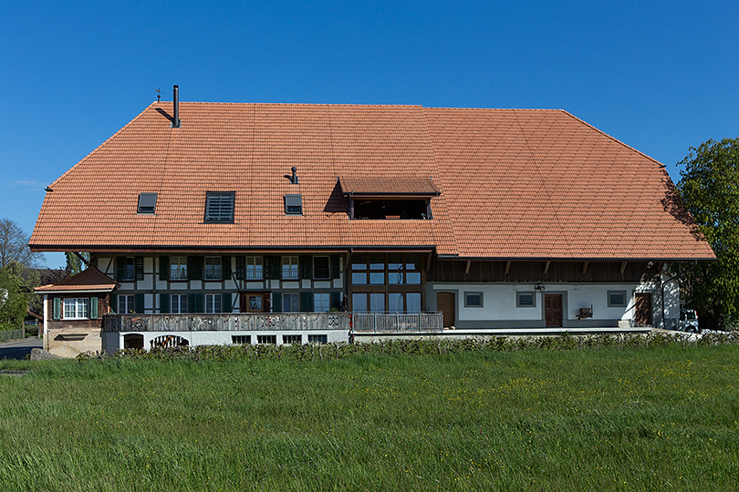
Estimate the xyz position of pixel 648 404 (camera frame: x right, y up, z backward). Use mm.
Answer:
(5664, -3217, -13141)

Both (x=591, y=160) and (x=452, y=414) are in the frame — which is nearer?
(x=452, y=414)

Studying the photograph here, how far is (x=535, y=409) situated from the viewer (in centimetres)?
1308

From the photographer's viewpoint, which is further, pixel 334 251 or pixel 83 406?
pixel 334 251

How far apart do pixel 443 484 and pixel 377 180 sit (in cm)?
2181

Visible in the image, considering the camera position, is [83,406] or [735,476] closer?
[735,476]

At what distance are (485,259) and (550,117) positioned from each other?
12.6 meters

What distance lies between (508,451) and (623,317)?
2200cm

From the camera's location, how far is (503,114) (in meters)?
36.3

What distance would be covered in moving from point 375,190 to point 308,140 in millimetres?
6444

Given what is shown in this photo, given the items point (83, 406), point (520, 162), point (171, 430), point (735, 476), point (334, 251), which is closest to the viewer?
point (735, 476)

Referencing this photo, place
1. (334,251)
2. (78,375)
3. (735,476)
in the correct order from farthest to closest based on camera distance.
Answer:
(334,251), (78,375), (735,476)

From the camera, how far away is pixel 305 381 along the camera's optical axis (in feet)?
55.6

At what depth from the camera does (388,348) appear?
22.2 m

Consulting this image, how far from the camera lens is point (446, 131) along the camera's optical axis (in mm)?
34875

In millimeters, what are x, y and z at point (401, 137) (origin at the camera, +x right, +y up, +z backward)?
(1661, 5590, -33156)

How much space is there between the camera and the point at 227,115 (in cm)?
3378

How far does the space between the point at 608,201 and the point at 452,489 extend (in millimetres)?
25682

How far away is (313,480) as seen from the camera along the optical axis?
9.10 m

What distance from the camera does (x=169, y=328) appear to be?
26.2 metres

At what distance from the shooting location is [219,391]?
1580 cm

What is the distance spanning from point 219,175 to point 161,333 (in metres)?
8.06

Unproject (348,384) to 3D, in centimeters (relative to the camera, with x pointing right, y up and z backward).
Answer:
(-55, -354, -1655)
